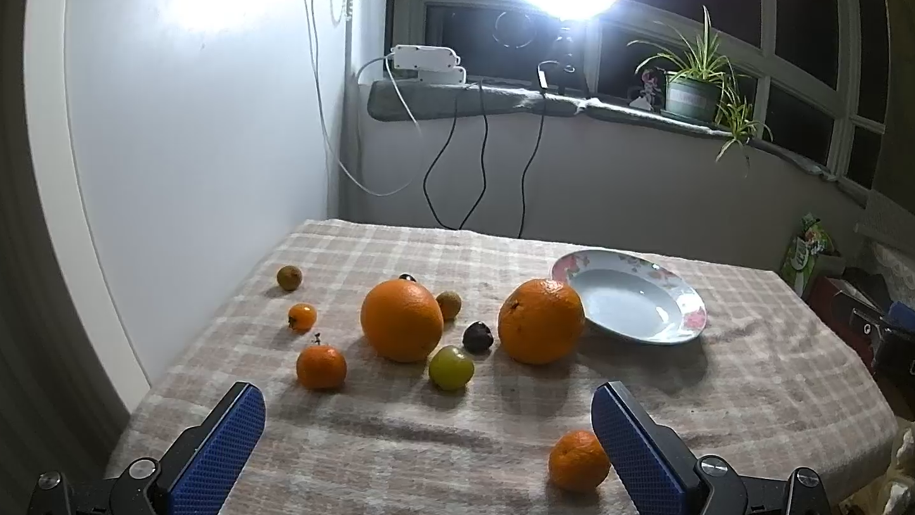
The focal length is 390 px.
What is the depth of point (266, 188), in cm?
47.9
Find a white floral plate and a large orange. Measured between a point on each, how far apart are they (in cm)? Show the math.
White floral plate: at (628, 294), depth ~ 40.5 cm
Large orange: at (540, 324), depth ~ 29.0 cm
Offset in the image plane ~ 14.3 cm
Depth offset = 40.5 - 29.0 = 11.5 cm
Distance = sqrt(offset in the image plane**2 + depth offset**2) = sqrt(14.3**2 + 11.5**2) = 18.4 cm
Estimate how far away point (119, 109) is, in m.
0.207
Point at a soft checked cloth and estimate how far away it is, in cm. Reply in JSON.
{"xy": [389, 489], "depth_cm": 20.7}
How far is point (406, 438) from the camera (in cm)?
24.2
